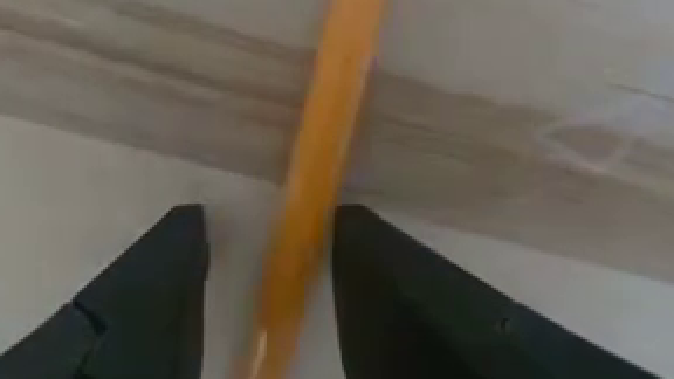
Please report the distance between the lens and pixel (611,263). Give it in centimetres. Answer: 11.3
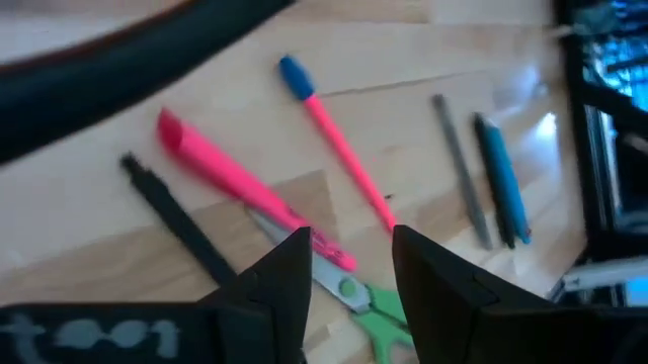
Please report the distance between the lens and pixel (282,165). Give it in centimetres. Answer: 18.4
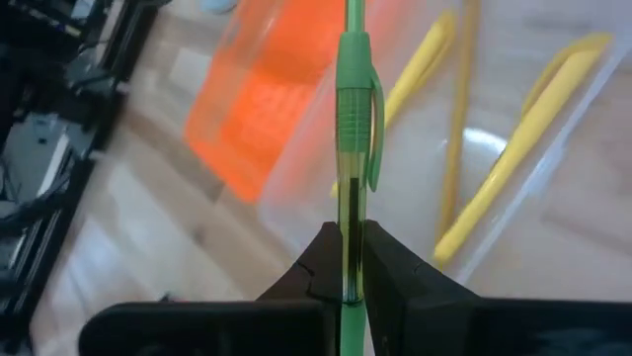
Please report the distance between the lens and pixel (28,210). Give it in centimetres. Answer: 45.0
